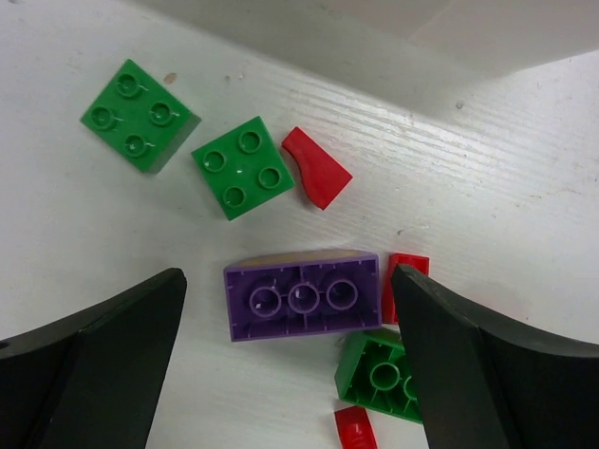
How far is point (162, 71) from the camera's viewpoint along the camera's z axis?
0.162 meters

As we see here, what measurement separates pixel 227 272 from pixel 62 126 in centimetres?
9.7

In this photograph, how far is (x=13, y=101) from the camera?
6.32 inches

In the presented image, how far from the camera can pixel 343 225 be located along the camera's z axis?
17.5 cm

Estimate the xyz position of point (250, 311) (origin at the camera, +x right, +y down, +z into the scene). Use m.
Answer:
(-0.021, 0.037, 0.160)

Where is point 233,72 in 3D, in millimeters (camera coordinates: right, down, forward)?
(-29, -66, 163)

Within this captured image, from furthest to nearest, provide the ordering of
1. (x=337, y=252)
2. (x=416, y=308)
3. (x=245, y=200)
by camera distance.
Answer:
(x=337, y=252) > (x=245, y=200) > (x=416, y=308)

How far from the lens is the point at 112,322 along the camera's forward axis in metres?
0.093

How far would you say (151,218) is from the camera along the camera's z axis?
17.0 cm

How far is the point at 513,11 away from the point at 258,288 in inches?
6.33

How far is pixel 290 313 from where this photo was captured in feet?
0.533

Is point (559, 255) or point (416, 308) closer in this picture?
point (416, 308)

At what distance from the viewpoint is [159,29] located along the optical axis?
0.160 meters

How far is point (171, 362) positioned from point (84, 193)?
3.48 inches

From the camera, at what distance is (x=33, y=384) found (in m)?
0.066

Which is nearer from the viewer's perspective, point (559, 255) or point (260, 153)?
point (260, 153)

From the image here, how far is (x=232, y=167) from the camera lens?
150mm

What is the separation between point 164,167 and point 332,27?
0.096m

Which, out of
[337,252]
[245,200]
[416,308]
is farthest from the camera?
[337,252]

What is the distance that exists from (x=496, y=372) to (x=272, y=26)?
0.154 metres

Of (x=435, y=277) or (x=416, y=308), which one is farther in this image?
(x=435, y=277)

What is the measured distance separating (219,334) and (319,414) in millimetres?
65

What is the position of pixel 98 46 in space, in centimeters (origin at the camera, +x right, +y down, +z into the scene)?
(-8.6, -7.6, 15.9)
